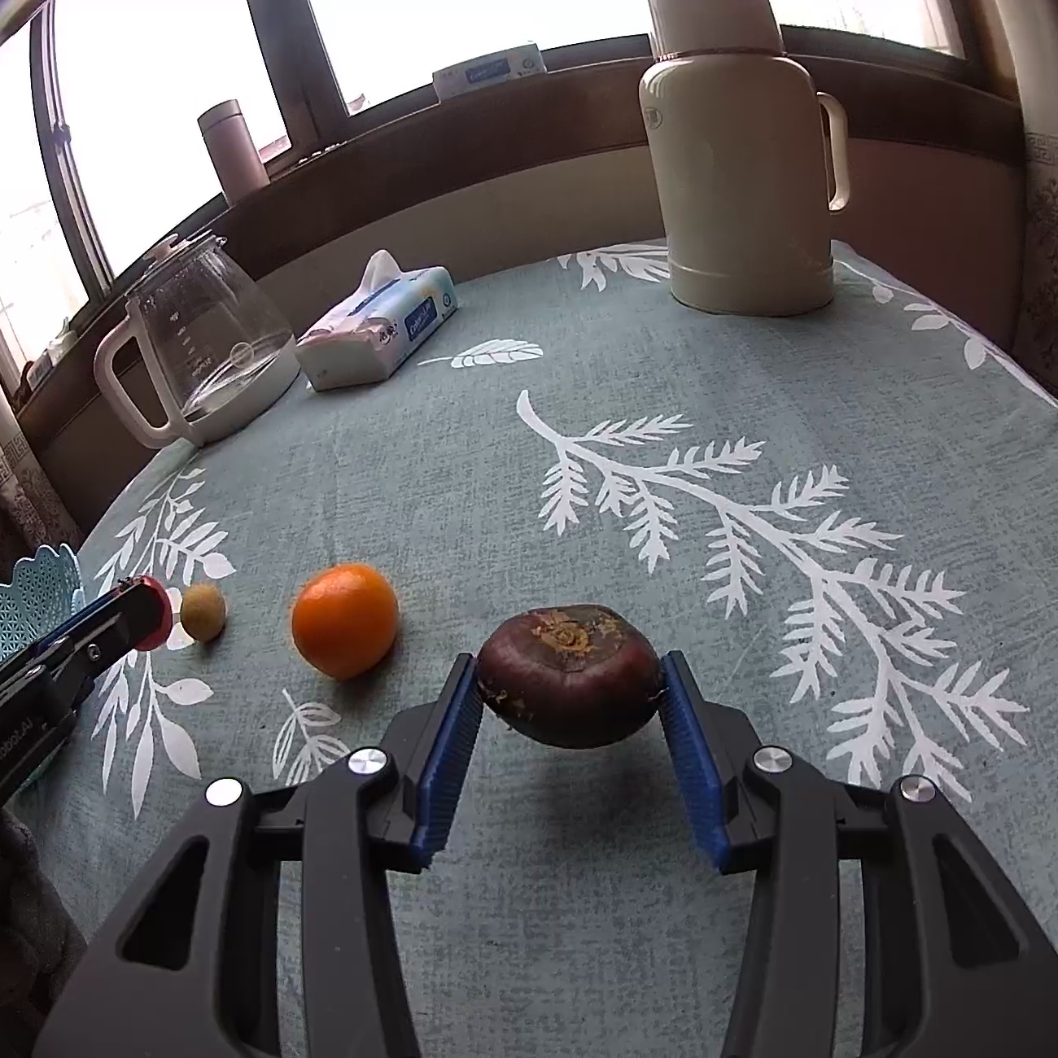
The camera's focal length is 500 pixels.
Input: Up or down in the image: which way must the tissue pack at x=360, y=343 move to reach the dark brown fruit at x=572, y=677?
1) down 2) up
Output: 1) down
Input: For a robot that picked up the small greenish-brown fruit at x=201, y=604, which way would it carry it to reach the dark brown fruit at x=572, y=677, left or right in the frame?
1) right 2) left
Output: 1) right
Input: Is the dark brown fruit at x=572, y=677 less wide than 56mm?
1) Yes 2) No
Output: 1) Yes
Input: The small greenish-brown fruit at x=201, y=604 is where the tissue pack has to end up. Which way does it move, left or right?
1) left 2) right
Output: 1) left
